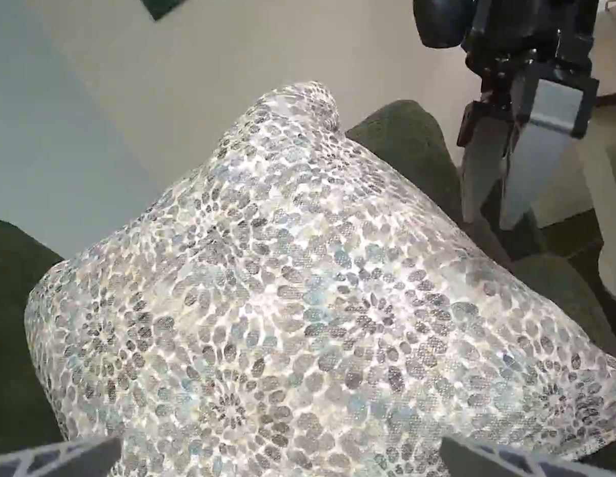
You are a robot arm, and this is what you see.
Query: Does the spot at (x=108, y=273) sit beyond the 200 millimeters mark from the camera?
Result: Yes
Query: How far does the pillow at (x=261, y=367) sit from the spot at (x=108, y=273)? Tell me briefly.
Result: ~169 millimeters
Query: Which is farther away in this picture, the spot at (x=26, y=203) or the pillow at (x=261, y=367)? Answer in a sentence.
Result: The spot at (x=26, y=203) is further away.
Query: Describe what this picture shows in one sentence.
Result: A pillow with a floral, petal-like pattern in grey, white and pale blue fills much of the view, with dark green upholstery around it and a black and grey robotic gripper at the upper right.
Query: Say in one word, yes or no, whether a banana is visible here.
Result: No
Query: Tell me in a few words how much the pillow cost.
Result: Can't tell from the photo.
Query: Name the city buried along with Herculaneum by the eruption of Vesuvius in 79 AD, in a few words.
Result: Pompeii
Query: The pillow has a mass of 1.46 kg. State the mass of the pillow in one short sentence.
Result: The pillow has a mass of 1.46 kg.
